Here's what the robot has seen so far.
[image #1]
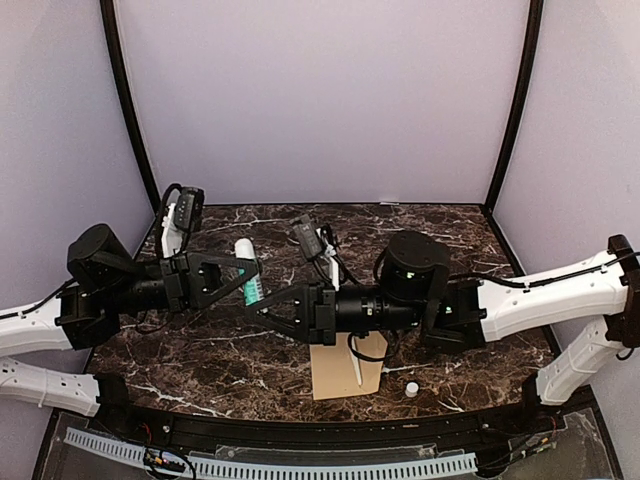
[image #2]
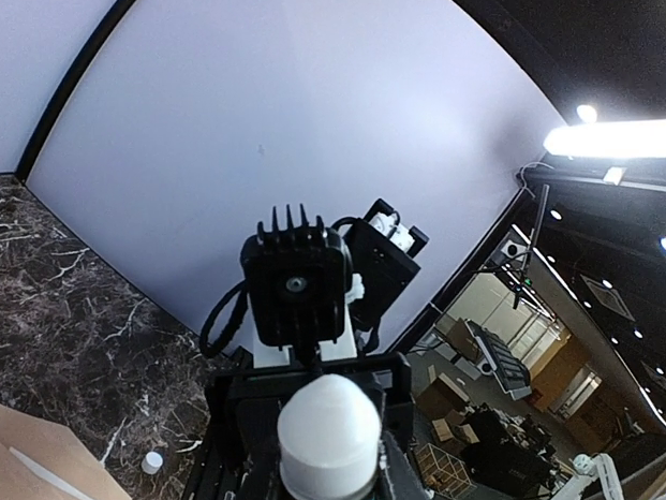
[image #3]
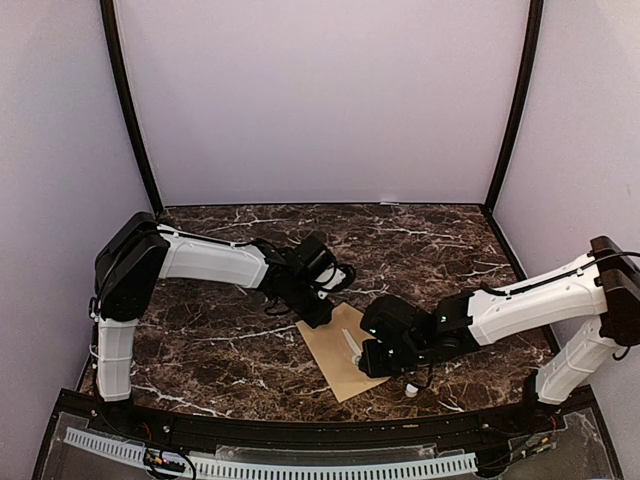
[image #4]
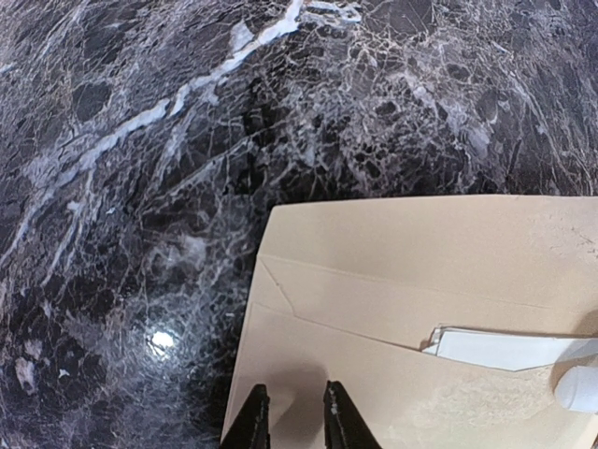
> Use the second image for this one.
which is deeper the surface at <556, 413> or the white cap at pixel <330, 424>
The surface at <556, 413>, it's more distant.
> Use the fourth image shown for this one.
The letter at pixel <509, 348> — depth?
It's 0.10 m away.
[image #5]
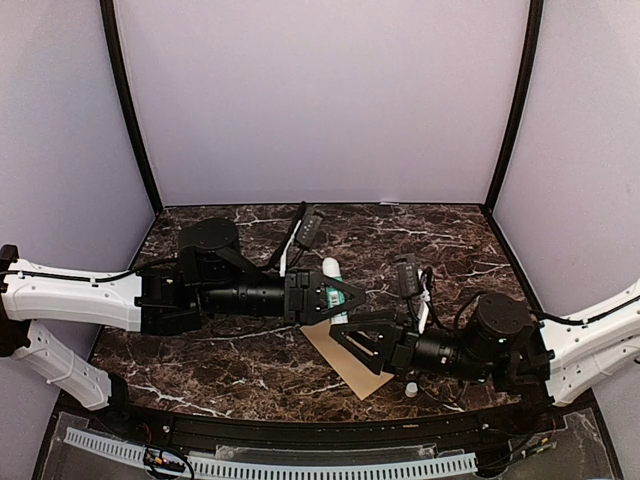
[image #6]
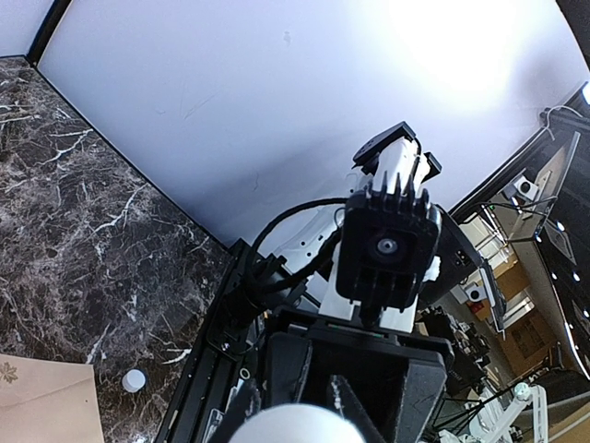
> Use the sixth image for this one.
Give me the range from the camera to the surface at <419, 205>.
About 0.11 m from the camera.
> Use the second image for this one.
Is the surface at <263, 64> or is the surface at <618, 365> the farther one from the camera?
The surface at <618, 365> lies farther out.
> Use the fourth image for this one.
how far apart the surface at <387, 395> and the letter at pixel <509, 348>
About 0.05 m.
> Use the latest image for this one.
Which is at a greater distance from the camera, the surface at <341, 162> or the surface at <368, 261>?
The surface at <341, 162>, I'd say.
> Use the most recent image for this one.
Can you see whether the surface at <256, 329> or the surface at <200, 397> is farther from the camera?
The surface at <256, 329> sits farther back.
